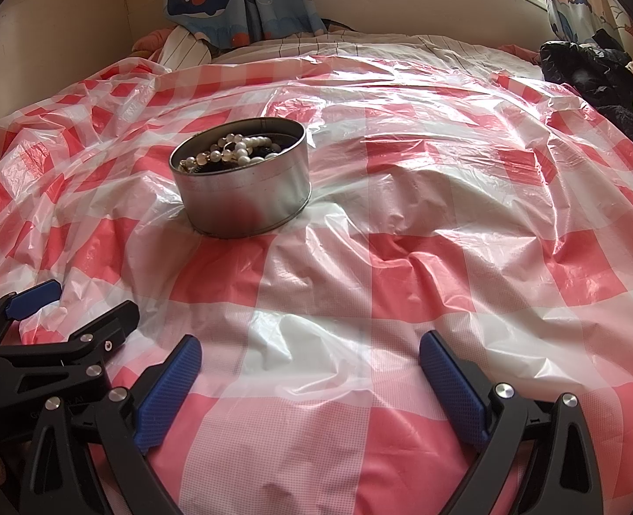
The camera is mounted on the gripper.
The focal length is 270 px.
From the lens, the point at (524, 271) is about 11.3 centimeters away.
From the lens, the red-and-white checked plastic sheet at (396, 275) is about 13.6 centimeters away.
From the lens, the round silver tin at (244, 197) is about 15.2 centimeters away.
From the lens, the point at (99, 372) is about 6.7 centimeters away.
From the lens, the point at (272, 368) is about 10.6 centimeters away.
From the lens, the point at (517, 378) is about 7.9 centimeters away.
